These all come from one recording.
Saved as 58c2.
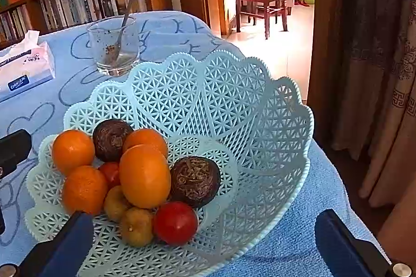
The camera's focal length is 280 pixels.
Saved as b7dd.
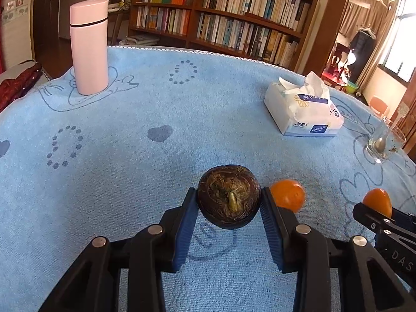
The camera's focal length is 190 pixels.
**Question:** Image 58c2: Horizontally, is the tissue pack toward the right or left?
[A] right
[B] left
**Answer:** B

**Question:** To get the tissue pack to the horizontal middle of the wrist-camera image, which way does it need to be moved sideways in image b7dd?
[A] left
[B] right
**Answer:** A

